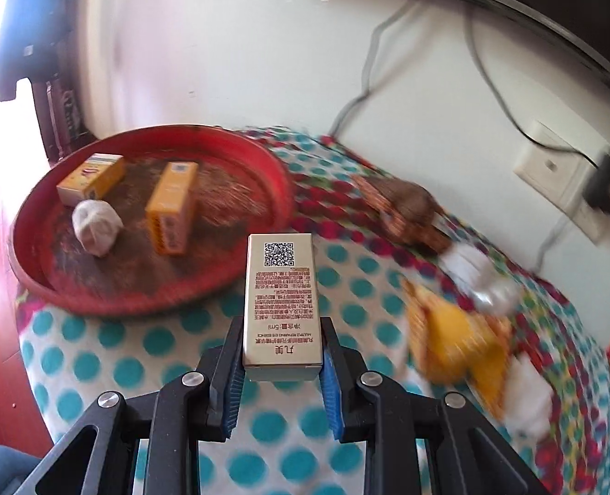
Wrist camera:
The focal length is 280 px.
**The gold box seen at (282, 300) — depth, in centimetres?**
10.7 cm

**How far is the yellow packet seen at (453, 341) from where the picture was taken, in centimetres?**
16.7 cm

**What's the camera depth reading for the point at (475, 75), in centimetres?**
27.7 cm

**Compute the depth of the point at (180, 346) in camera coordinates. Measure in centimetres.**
18.5 cm

